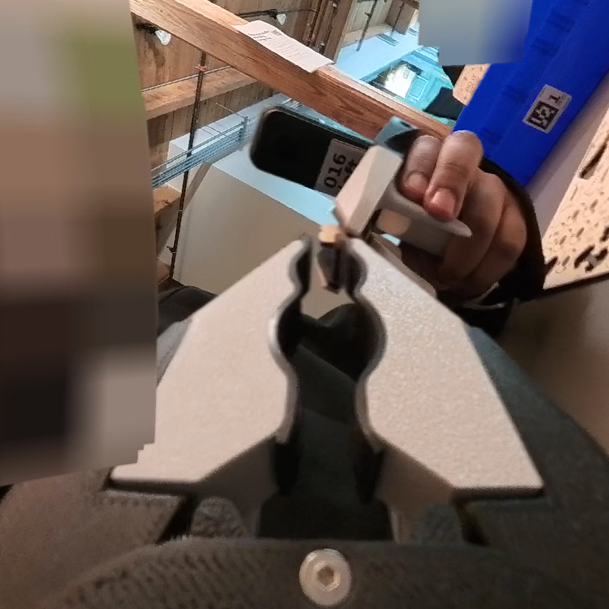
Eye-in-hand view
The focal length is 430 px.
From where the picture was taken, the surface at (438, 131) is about 187 cm away.
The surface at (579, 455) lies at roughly 7 cm from the camera.
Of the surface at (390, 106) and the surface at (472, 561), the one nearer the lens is the surface at (472, 561).
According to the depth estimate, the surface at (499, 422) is 8 cm from the camera.
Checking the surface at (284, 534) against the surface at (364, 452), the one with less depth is the surface at (364, 452).
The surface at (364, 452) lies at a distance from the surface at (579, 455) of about 3 cm.
